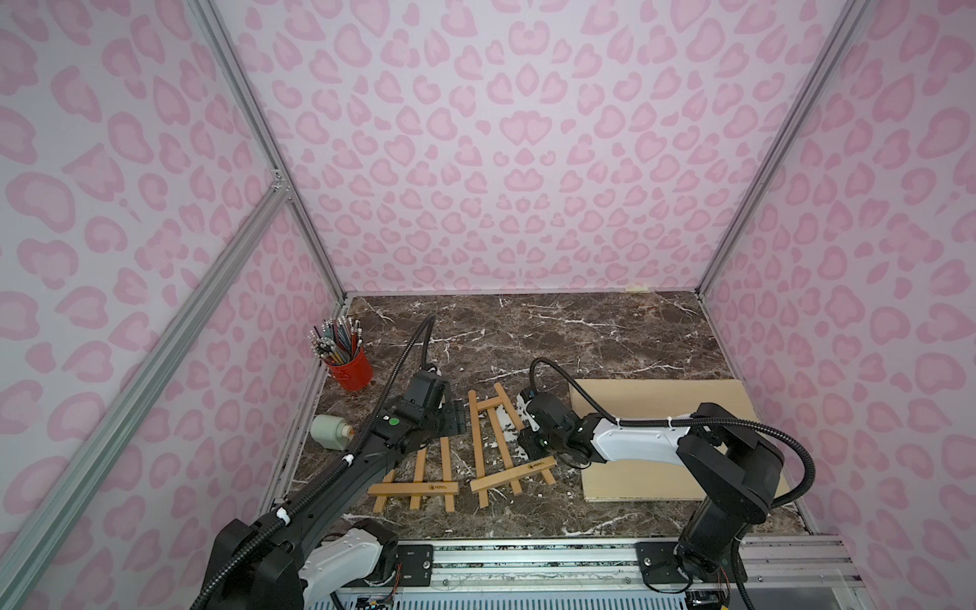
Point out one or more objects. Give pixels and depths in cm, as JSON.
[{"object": "red metal bucket", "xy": [354, 375], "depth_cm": 96.1}, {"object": "white glue bottle", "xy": [326, 430], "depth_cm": 83.8}, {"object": "aluminium base rail", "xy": [525, 568], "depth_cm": 76.2}, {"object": "coloured pencils bundle", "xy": [338, 340], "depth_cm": 97.3}]
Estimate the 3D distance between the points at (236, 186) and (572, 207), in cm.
79.8
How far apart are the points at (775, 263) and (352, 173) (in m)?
1.095
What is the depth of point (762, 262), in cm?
100.3
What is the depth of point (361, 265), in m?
1.194
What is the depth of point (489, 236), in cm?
112.2
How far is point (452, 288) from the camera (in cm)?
126.9
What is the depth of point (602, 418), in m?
0.668
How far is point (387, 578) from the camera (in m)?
0.681
